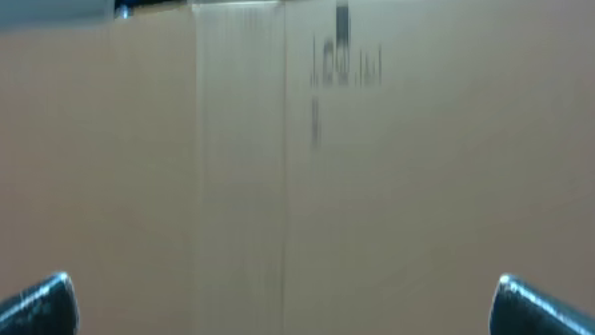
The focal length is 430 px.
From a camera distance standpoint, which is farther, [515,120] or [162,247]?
[162,247]

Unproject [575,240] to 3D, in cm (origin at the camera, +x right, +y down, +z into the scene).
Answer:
(37.5, 9.8, 60.2)

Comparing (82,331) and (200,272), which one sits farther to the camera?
(82,331)

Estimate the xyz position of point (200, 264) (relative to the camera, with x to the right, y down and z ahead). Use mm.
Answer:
(-160, 160, 720)

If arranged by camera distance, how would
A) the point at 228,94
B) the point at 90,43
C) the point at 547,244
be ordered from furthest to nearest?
the point at 90,43, the point at 228,94, the point at 547,244

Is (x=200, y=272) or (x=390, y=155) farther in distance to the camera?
(x=200, y=272)

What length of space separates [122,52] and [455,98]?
1.858 feet

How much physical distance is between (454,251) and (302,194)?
23.5 cm

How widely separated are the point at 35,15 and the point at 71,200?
2487 mm

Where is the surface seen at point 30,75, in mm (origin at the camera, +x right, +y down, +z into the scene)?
(-524, -180, 815)

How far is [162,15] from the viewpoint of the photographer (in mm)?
729

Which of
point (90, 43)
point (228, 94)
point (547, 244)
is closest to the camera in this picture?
point (547, 244)

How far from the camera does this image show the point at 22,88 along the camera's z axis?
2.694 feet

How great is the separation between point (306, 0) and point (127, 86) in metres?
0.346

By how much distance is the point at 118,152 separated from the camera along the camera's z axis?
75.5 cm

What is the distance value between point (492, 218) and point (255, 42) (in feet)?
1.456

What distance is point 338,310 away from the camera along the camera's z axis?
2.211 ft

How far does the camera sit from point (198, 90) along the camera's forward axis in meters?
0.713

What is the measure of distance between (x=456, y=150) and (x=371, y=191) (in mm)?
136

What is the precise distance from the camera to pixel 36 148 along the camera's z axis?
0.813 meters

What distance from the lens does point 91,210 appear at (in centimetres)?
77.7

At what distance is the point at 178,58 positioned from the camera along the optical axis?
72.2 centimetres

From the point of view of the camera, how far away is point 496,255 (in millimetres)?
623
